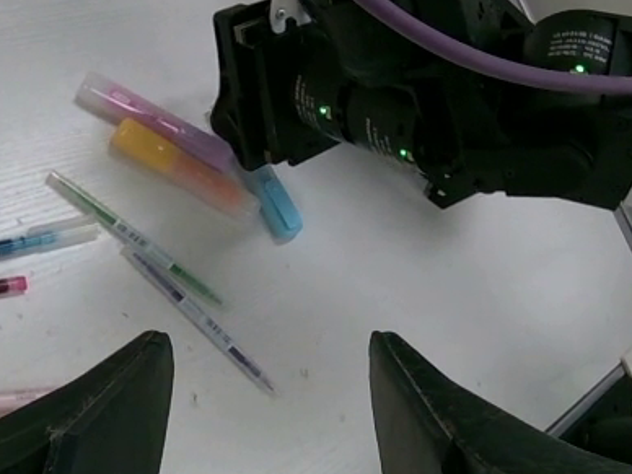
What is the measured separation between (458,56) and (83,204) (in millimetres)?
271

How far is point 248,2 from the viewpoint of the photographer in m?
0.55

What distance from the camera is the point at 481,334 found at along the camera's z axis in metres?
0.58

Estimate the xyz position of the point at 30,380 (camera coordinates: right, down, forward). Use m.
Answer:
(-0.173, 0.086, 0.373)

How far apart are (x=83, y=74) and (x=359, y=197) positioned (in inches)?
9.44

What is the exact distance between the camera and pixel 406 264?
55.7 cm

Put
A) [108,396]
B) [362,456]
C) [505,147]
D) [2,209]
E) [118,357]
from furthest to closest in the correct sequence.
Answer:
1. [362,456]
2. [2,209]
3. [505,147]
4. [118,357]
5. [108,396]

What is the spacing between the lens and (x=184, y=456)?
0.41 m

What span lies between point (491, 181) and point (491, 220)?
34.0 cm

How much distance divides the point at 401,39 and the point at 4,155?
27.2 cm

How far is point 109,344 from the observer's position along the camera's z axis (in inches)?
15.94

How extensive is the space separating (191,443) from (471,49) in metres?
0.30

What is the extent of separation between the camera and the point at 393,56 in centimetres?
28.3

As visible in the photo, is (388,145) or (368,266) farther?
(368,266)

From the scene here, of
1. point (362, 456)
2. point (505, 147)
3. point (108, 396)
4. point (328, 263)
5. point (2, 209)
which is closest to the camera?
point (108, 396)

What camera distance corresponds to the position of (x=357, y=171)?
1.838 feet

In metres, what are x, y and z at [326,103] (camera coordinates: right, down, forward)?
(0.005, -0.071, 0.348)

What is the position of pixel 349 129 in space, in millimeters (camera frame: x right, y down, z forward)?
(17, -57, 344)

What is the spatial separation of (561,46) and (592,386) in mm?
456

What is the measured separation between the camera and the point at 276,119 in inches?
14.95

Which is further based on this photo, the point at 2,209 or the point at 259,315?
the point at 259,315

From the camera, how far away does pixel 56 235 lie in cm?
40.4

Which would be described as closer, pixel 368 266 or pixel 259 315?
pixel 259 315
